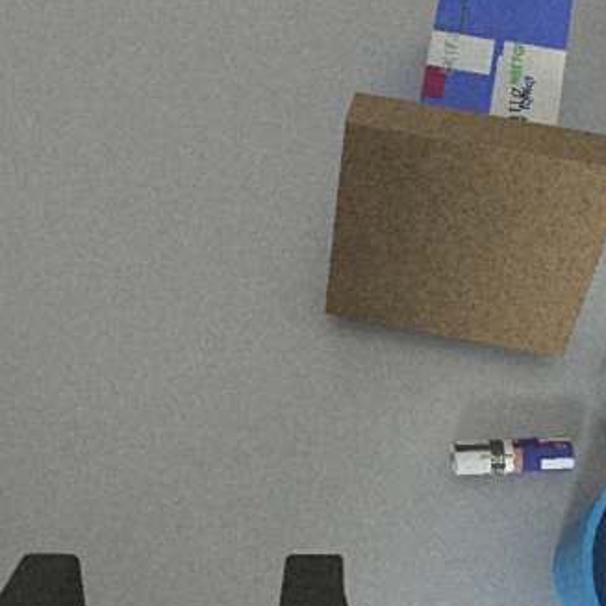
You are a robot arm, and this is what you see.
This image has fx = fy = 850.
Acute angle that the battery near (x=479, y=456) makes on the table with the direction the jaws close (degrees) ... 2
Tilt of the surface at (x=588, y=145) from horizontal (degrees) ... 30
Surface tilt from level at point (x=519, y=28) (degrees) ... 0
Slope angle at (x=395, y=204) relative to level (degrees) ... 60
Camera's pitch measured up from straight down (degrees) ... 18
